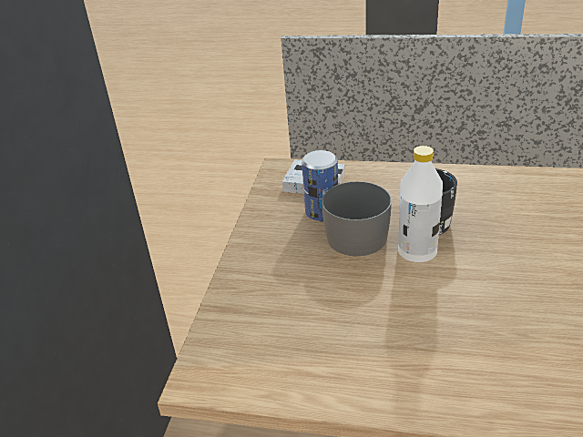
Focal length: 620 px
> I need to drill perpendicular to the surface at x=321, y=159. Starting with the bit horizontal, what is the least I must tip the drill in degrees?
90 deg
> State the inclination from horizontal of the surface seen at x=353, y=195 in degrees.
87 deg
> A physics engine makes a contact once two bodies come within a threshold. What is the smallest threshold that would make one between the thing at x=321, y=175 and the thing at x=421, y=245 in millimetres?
142mm
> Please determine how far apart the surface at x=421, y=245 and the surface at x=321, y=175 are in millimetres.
219mm
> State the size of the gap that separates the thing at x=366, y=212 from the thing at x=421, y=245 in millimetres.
18mm
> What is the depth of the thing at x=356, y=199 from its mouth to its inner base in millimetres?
81mm
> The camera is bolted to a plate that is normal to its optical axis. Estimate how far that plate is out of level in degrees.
55 deg
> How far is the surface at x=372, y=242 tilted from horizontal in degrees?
84 deg
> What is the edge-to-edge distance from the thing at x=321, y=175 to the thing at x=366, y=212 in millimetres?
10mm
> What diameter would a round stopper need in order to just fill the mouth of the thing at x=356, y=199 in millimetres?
118mm
